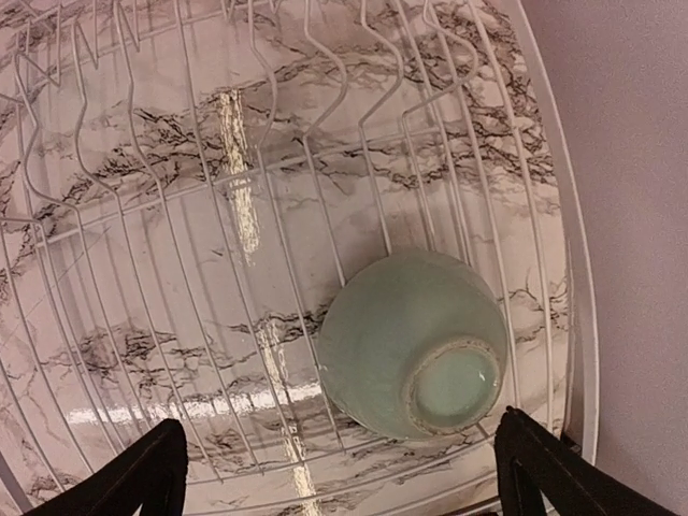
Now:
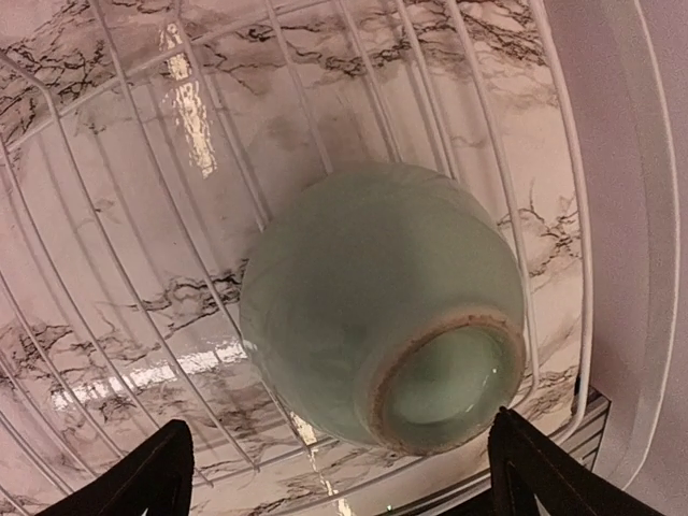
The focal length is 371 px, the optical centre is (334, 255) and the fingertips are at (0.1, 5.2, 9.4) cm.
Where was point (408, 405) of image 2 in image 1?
[430, 400]
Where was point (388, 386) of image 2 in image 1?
[418, 385]
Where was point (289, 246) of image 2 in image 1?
[362, 296]
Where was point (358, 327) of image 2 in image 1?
[403, 345]
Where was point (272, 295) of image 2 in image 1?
[350, 325]
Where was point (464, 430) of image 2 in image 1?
[462, 422]
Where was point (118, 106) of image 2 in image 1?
[248, 185]
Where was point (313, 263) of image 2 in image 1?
[379, 307]
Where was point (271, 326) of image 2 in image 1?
[347, 345]
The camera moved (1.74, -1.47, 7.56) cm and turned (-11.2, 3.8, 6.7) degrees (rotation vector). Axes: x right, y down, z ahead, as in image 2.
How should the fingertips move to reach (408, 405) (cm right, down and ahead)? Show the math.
Match in image 1: (430, 400)
Lens distortion: noticeable, but triangulation still works here
Without the rotation = (430, 400) rotated by (11.2, -3.8, -6.7) degrees = (411, 310)
Shift in y = 310 - 405 = -95 px
Pixels from centre = 310 - 255 = 55 px
Depth = (focal length · move down - pixels from centre · move ahead) / shift = (371 · (-1.47) - 55 · 7.56) / (-95) = (-545.37 - 415.8) / (-95) = -961.17 / (-95) = 10.1 cm
Right of the camera ≈ 2.1 cm
Down from the camera ≈ 4.4 cm
Offset = (right, down, depth) - fingertips = (2.1, 4.4, 10.1) - (0.1, 5.2, 9.4) = (2.0, -0.8, 0.7) cm
Between the fingers? maybe
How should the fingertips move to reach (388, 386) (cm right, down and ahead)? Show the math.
Match in image 1: (418, 385)
Lens distortion: small
Without the rotation = (418, 385) rotated by (11.2, -3.8, -6.7) degrees = (399, 298)
Shift in y = 298 - 386 = -88 px
Pixels from centre = 298 - 255 = 43 px
Depth = (focal length · move down - pixels from centre · move ahead) / shift = (371 · (-1.47) - 43 · 7.56) / (-88) = (-545.37 - 325.08) / (-88) = -870.45 / (-88) = 9.9 cm
Right of the camera ≈ 1.5 cm
Down from the camera ≈ 3.7 cm
Offset = (right, down, depth) - fingertips = (1.5, 3.7, 9.9) - (0.1, 5.2, 9.4) = (1.4, -1.5, 0.5) cm
Between the fingers? maybe
